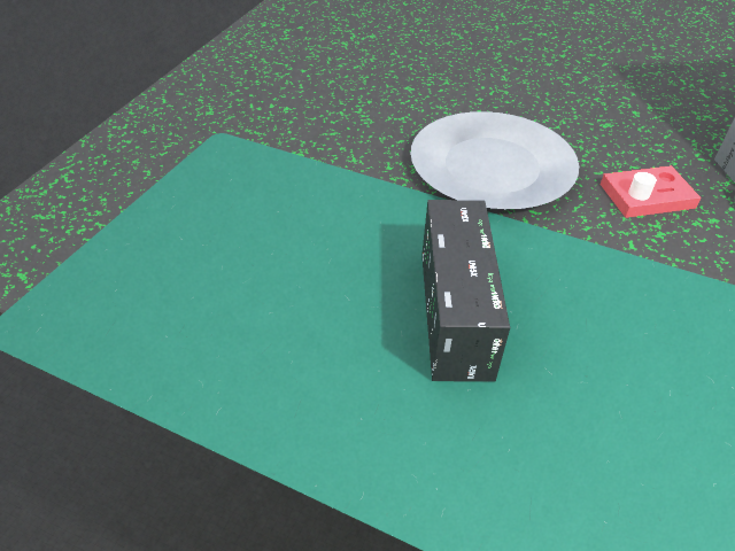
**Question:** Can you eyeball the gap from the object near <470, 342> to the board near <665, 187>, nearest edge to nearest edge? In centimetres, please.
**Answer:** 17.1

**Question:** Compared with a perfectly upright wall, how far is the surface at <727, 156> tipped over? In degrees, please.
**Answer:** 0

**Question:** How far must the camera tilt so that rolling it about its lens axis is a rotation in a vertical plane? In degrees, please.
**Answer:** 45

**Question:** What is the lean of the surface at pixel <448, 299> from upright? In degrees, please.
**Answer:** 90

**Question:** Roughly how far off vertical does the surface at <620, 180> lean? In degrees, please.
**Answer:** 90

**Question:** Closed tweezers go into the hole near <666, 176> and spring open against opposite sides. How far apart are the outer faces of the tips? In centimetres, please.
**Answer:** 1.6

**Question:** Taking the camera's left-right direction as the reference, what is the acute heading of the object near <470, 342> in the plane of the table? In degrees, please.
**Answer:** 90

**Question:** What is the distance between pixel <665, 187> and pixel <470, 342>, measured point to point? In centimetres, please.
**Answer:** 33.3

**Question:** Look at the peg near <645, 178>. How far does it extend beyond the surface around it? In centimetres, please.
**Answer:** 1.9

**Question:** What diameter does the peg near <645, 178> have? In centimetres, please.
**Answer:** 2.1

